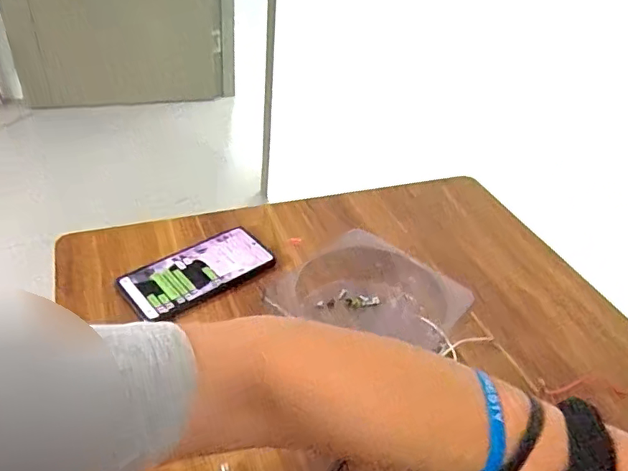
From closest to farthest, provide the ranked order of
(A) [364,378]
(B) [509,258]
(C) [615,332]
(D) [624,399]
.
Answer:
(A) [364,378] → (D) [624,399] → (C) [615,332] → (B) [509,258]

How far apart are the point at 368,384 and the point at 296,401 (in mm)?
42

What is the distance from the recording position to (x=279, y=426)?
29.6 centimetres

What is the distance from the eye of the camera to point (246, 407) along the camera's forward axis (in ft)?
0.945

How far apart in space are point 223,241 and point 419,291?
24.1 centimetres

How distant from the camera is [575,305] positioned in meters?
0.599

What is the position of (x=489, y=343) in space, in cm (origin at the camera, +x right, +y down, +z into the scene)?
(18.5, 11.4, 54.4)

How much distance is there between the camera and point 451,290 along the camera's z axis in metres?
0.522

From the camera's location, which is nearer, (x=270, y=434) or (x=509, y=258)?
(x=270, y=434)

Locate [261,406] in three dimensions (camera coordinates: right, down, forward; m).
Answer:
(-0.029, 0.096, 0.290)

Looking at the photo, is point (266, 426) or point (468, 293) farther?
point (468, 293)

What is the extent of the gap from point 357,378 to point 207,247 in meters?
0.366

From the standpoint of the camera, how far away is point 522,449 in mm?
281

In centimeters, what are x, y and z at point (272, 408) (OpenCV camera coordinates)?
(-2.4, 9.8, 29.1)

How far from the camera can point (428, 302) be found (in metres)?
0.603

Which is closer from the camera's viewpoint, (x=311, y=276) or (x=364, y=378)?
(x=364, y=378)

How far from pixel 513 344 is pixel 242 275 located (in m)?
0.305

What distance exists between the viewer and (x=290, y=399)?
0.291 metres

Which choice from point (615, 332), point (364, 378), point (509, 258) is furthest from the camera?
point (509, 258)

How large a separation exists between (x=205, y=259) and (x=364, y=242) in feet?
0.608

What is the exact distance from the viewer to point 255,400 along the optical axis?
288mm

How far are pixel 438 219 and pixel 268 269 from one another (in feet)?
0.816

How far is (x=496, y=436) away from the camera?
0.926 feet
